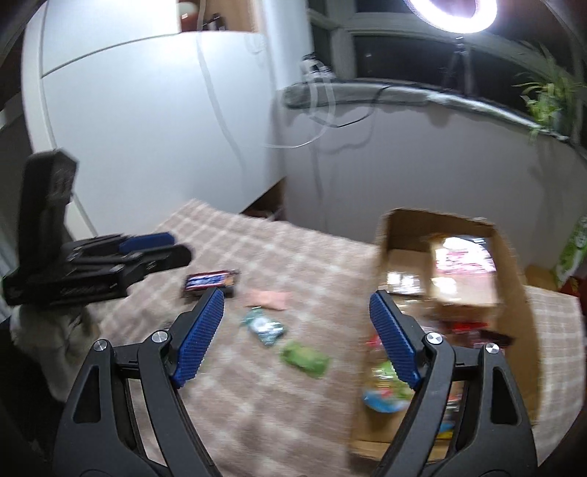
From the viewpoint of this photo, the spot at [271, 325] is 0.217 m away.
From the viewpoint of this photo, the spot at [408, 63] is 0.858 m away.
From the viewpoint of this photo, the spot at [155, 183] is 0.382 m away.
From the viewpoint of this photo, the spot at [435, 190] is 0.538 m away.
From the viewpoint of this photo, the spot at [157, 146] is 0.362 m away.
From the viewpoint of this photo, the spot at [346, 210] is 0.741 m away.
